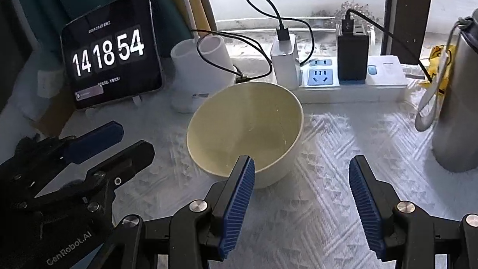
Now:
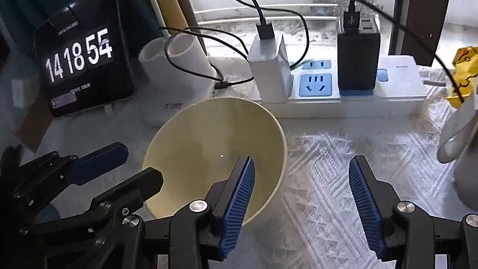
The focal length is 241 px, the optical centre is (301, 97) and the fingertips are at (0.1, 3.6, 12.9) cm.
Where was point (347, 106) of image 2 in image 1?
[345, 92]
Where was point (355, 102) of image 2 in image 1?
[352, 89]
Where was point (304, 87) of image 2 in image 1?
[311, 78]
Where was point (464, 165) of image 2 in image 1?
[438, 135]
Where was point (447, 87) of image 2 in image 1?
[426, 79]
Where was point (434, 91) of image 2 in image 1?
[415, 83]
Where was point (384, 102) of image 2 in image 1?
[374, 89]
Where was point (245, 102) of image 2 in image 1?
[269, 85]
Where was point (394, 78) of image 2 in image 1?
[381, 71]
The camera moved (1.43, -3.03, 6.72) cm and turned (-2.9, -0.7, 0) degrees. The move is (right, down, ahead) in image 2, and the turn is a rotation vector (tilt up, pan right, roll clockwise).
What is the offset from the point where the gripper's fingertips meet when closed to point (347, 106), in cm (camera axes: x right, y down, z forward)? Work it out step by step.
Match in image 1: (345, 92)
Lens distortion: small
With the camera's turn undone = (345, 92) rotated by (2.9, 0.7, 0) degrees = (348, 80)
Parallax in y = 80 - 106 = -26 px
Pixels from centre = 80 - 97 = -17 px
Depth = (focal length · move down - pixels from centre · move ahead) / parallax = (241 · (-3.03) - (-17) · 6.72) / (-26) = (-730.23 - (-114.24)) / (-26) = -615.99 / (-26) = 23.7 cm
Right of the camera = (x - centre x) · depth / focal length = (347 - 301) · 23.7 / 241 = 4.5 cm
Down from the camera = (y - centre y) · depth / focal length = (106 - 97) · 23.7 / 241 = 0.9 cm
From the fingertips = (right, down, depth) - fingertips = (4.5, 0.9, 23.7) - (0.1, 3.6, 12.9) = (4.4, -2.7, 10.8) cm
Between the fingers? no
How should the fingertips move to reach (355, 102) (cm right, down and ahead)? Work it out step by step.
Match in image 1: (352, 89)
Lens distortion: small
With the camera's turn undone = (352, 89) rotated by (2.9, 0.7, 0) degrees = (355, 77)
Parallax in y = 77 - 102 = -25 px
Pixels from centre = 77 - 97 = -20 px
Depth = (focal length · move down - pixels from centre · move ahead) / parallax = (241 · (-3.03) - (-20) · 6.72) / (-25) = (-730.23 - (-134.4)) / (-25) = -595.83 / (-25) = 23.8 cm
Right of the camera ≈ 5.5 cm
Down from the camera ≈ 0.5 cm
From the fingertips = (right, down, depth) - fingertips = (5.5, 0.5, 23.8) - (0.1, 3.6, 12.9) = (5.4, -3.1, 10.9) cm
Between the fingers? no
